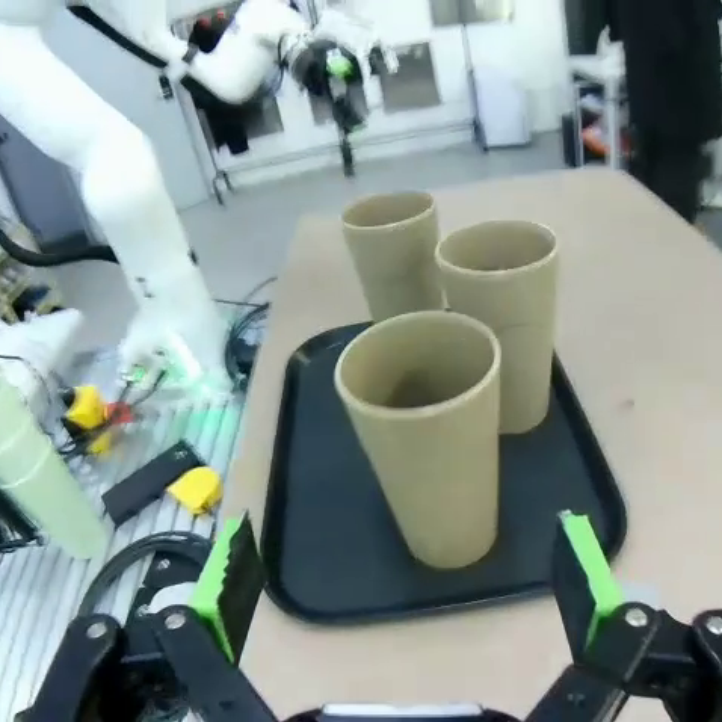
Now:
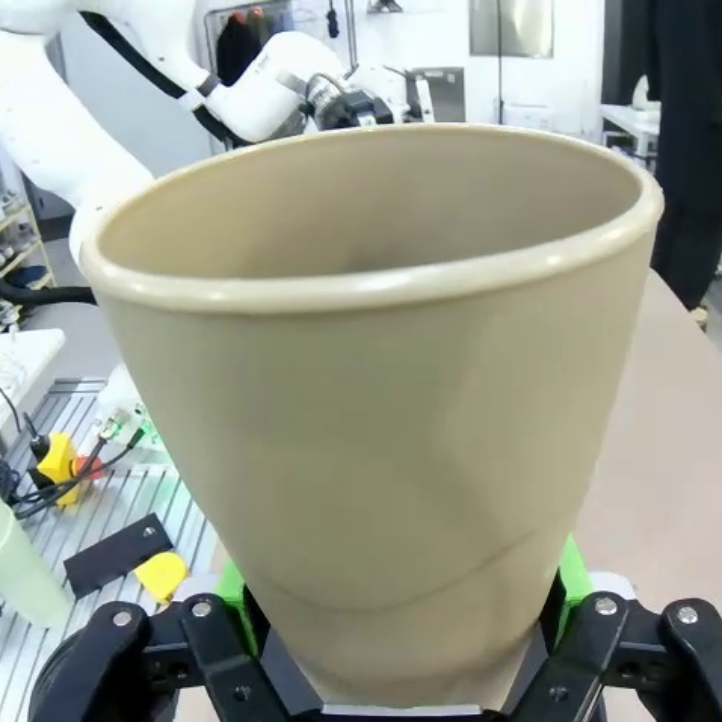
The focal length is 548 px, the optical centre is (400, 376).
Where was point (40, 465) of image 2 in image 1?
[71, 413]
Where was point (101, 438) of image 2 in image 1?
[127, 382]
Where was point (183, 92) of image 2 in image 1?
[167, 63]
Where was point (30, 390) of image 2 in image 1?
[55, 358]
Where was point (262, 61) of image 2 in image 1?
[234, 29]
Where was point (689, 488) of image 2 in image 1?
[672, 322]
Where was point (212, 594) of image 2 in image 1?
on the gripper
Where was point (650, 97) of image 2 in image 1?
[611, 40]
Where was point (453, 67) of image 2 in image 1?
[419, 41]
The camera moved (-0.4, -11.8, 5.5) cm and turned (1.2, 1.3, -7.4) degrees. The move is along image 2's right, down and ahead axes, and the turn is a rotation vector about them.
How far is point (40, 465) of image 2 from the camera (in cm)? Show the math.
In image 1: (71, 413)
Lens distortion: too large to triangulate
Estimated depth ≈ 63.9 cm
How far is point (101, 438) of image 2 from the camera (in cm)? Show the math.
In image 1: (127, 382)
Lens distortion: too large to triangulate
Estimated depth ≈ 69.7 cm
